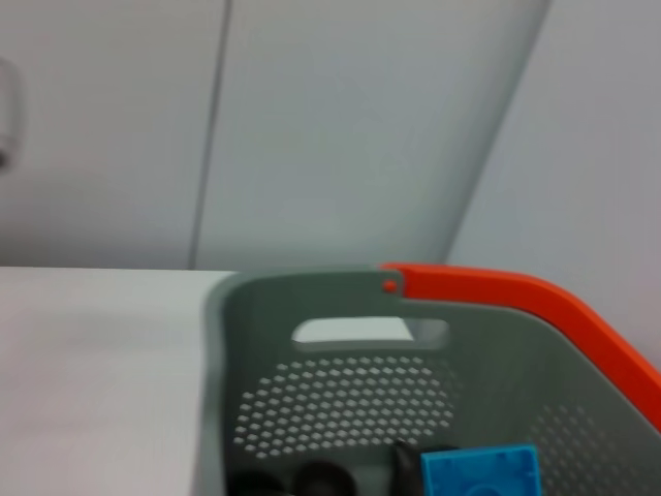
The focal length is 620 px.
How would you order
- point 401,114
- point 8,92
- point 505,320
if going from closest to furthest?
point 505,320
point 8,92
point 401,114

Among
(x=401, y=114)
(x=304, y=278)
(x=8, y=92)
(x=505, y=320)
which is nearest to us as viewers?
(x=304, y=278)

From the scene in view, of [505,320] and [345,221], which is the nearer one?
[505,320]

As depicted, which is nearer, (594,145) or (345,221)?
(594,145)

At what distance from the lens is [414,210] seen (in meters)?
0.725

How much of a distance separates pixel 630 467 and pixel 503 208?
0.308 meters

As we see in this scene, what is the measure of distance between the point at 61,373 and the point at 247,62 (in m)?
0.317

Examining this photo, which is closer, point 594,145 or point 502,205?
point 594,145

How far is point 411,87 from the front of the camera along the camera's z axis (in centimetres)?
63.6

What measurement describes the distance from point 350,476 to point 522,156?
1.105 ft

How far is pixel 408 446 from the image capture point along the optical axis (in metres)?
0.476

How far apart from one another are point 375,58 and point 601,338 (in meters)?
0.348

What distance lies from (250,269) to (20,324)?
250 millimetres

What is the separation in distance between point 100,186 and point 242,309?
33.0cm

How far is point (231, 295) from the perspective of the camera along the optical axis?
1.127ft

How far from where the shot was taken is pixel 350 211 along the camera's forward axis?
2.321 feet

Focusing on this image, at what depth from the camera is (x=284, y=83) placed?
1.980ft

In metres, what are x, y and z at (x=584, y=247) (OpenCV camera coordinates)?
(0.197, -0.003, 0.503)

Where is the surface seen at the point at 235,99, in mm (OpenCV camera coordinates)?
(-97, -146, 602)

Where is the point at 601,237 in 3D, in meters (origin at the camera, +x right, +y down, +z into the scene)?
(0.203, -0.011, 0.483)

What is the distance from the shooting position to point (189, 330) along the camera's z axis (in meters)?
0.594

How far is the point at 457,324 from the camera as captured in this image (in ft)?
1.429

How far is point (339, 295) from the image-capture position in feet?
1.292
